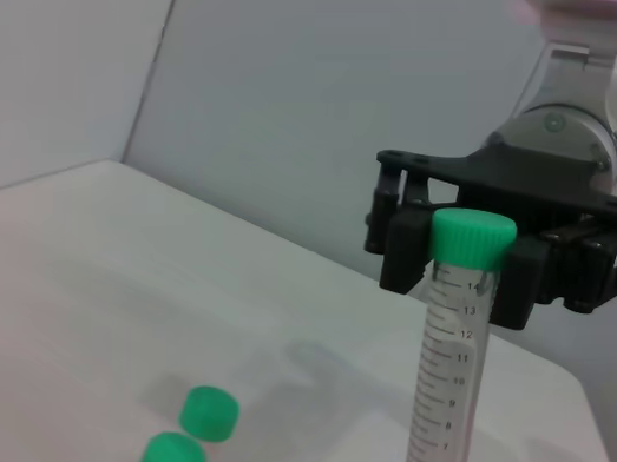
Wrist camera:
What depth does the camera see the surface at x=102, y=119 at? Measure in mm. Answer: approx. 771 millimetres
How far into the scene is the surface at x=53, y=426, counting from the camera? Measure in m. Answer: approx. 0.399 metres
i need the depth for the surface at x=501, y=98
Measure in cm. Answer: approx. 75.5 centimetres
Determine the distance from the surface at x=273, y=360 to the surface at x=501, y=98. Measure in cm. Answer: approx. 38.3 centimetres
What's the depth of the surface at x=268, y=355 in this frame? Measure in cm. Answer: approx. 56.9 centimetres
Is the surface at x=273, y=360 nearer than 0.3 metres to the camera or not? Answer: no
